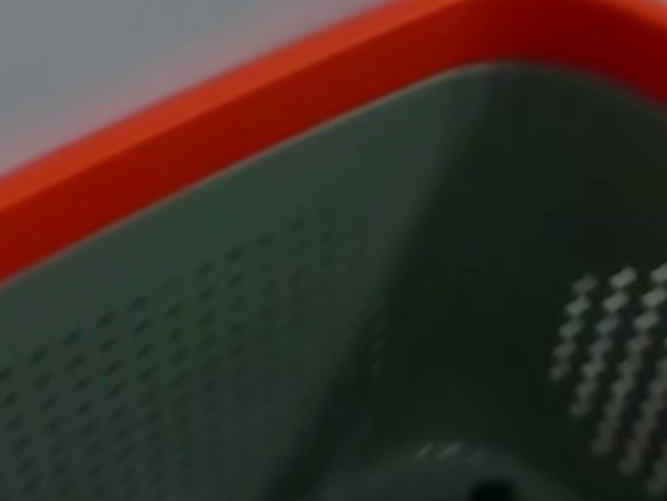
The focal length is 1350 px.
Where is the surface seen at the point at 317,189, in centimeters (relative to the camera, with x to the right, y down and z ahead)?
(-0.4, -1.6, 35.3)

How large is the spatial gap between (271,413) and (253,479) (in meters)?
0.030

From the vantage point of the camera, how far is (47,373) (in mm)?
325

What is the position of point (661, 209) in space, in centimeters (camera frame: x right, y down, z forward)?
(8.5, -1.1, 36.7)

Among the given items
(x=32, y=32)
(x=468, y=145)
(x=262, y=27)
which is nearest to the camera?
(x=32, y=32)

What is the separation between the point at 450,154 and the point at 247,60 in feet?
0.250

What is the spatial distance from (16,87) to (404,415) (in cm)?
20.9

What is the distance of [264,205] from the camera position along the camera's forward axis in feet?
1.122

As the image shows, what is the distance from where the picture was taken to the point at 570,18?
13.85 inches

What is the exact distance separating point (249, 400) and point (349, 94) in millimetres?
104

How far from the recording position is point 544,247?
1.307 ft

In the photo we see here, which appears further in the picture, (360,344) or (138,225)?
(360,344)

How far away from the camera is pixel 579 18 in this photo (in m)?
0.351

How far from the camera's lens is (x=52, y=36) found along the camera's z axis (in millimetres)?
284

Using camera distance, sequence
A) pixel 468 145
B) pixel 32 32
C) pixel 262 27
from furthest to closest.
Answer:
pixel 468 145, pixel 262 27, pixel 32 32

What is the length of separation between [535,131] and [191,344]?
0.357ft

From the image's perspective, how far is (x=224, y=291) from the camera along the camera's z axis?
1.160ft

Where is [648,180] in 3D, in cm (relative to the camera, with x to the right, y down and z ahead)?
(8.1, -1.8, 36.5)

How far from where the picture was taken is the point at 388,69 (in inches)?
13.52

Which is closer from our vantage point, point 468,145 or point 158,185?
point 158,185

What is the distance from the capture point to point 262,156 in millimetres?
331

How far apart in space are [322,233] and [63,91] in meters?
0.098
